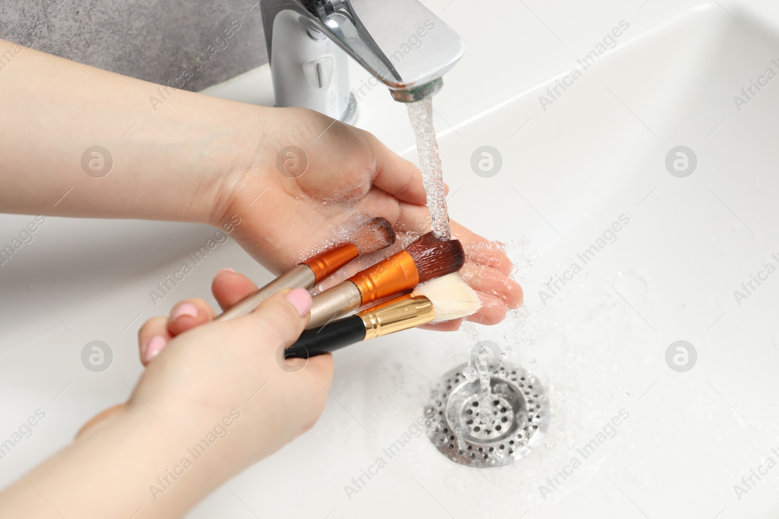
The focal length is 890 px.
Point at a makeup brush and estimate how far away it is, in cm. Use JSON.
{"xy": [392, 316], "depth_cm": 44.0}
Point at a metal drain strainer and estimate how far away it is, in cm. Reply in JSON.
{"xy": [488, 416], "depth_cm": 51.2}
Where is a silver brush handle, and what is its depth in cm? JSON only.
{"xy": [272, 288], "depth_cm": 42.8}
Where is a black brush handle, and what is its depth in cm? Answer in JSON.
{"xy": [328, 338], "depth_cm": 40.6}
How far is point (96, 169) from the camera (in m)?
0.439
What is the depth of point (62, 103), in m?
0.429
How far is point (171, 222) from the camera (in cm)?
47.9
